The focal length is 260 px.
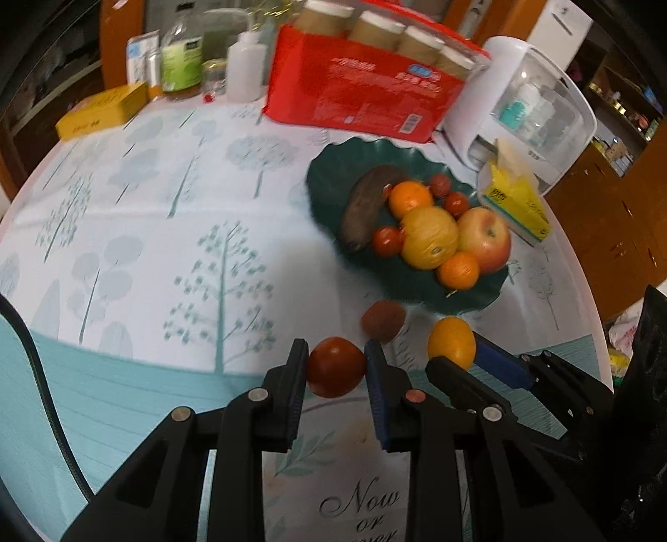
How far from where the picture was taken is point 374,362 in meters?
0.10

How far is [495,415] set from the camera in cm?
6.2

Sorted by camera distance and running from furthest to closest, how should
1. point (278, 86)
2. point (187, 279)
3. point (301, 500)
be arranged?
point (278, 86) > point (187, 279) > point (301, 500)

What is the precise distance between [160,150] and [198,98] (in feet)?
0.60

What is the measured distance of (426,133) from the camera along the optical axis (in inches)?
14.29

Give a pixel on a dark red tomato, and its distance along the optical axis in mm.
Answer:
(336, 367), 109 mm

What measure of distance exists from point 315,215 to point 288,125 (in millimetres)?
211

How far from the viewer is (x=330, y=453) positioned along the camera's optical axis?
0.14 metres

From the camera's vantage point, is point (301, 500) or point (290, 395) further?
point (301, 500)

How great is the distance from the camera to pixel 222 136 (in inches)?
10.77

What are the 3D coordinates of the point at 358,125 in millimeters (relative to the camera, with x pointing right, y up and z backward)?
(40, 236, -332)

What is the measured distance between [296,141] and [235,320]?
247 mm

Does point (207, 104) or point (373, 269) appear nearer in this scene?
point (373, 269)

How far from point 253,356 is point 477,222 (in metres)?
0.23

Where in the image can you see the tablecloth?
(167, 250)

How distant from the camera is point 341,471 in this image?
14.0 cm

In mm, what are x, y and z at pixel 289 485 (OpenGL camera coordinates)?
(-27, -132, -128)

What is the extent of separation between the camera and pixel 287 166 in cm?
26.7

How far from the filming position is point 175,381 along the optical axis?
0.14 m
